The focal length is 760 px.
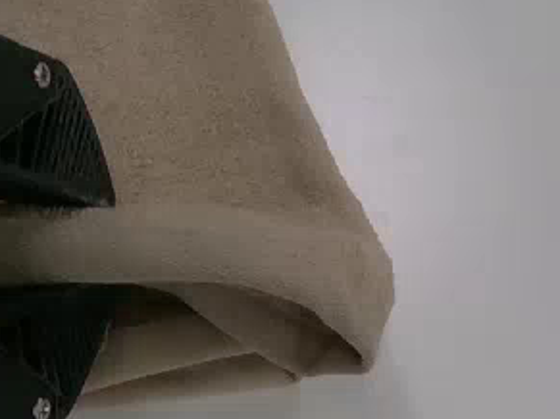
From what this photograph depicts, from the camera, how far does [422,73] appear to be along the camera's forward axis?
0.39 m

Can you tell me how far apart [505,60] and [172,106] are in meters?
0.23

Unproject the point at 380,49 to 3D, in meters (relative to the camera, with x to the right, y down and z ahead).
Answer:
(0.051, -0.082, 0.386)

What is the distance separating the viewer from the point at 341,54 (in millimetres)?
372

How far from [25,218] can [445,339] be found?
167mm

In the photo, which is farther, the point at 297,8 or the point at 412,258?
the point at 297,8

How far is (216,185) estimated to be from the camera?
25.9cm

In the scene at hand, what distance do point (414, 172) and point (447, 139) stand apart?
0.112 ft

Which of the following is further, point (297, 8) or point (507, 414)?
point (297, 8)

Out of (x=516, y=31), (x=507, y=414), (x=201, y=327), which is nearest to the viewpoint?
(x=201, y=327)

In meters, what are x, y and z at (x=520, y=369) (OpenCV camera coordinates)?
(0.096, 0.065, 0.293)

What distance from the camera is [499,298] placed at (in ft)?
1.02

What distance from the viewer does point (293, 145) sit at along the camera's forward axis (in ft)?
0.91

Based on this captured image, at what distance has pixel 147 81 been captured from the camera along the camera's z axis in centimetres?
27.9

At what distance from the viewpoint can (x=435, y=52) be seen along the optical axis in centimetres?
40.2

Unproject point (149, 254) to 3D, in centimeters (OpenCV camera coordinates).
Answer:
(-3.2, 1.1, 19.2)

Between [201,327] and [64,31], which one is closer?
[201,327]

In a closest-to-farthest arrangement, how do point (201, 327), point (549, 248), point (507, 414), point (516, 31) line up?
point (201, 327)
point (507, 414)
point (549, 248)
point (516, 31)

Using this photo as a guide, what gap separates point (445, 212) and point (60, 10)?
17.5cm

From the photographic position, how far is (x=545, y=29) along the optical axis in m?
0.46

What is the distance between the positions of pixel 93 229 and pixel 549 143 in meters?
0.28

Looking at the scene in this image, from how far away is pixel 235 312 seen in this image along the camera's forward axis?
0.747ft

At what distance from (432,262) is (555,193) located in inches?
3.84
